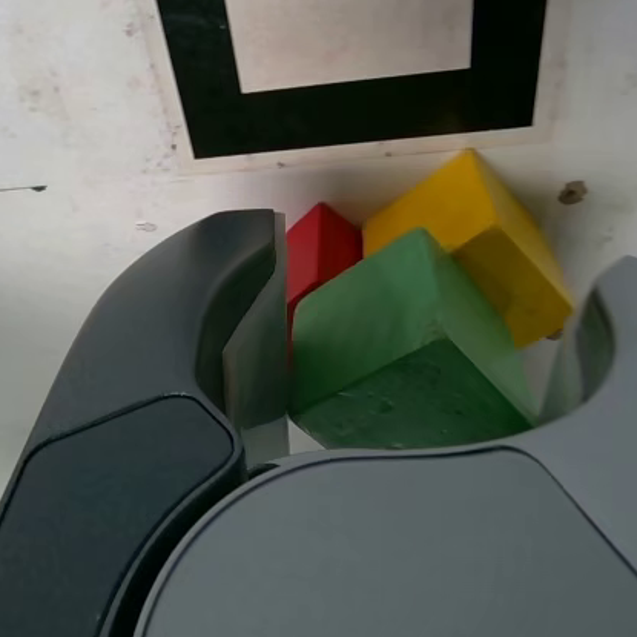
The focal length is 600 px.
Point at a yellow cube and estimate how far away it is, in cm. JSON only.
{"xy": [468, 211], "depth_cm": 14.5}
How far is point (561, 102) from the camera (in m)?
0.157
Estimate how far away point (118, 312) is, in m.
0.090
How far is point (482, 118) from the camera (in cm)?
16.2
